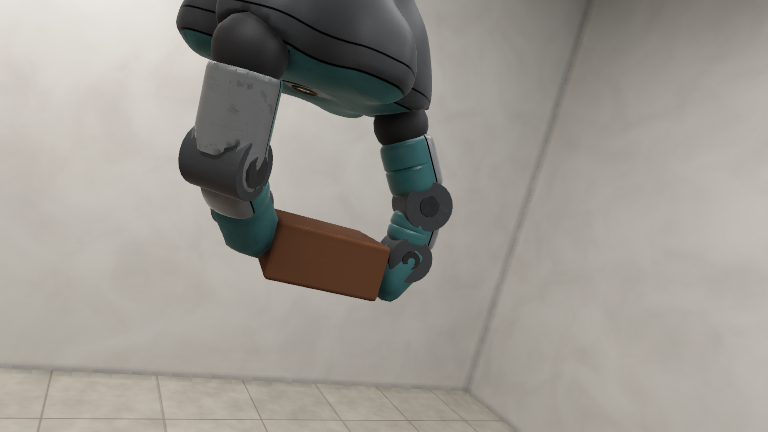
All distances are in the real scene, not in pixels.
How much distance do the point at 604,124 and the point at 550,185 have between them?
20.64 inches

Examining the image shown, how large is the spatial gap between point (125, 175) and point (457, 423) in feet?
7.675

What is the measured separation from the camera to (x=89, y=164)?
6.934 feet

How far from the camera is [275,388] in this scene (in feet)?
8.801

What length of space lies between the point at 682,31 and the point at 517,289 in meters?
1.882

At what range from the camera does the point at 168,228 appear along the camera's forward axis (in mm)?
2324

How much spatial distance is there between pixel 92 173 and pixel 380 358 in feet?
6.440

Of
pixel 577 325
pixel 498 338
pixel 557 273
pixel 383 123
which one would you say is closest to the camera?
pixel 383 123

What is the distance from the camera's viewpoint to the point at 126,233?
88.11 inches

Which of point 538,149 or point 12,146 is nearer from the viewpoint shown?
point 12,146

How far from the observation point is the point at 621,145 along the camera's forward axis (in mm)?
2945

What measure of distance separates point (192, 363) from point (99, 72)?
4.878 feet

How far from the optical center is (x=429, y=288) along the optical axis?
10.478 feet

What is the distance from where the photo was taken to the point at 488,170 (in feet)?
10.661

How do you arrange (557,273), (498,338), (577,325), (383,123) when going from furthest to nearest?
(498,338) > (557,273) > (577,325) > (383,123)

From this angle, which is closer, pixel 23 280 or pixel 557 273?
pixel 23 280

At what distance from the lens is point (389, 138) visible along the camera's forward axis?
0.686 feet

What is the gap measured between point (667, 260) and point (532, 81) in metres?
1.467

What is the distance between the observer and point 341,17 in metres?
0.158

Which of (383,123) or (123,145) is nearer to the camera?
(383,123)

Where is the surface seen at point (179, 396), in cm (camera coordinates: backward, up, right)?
(-230.4, -87.5, -99.1)

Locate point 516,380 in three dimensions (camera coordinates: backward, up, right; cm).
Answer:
(-319.0, -110.4, 88.9)

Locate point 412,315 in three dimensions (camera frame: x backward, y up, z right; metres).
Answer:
(-3.167, -0.663, 0.190)
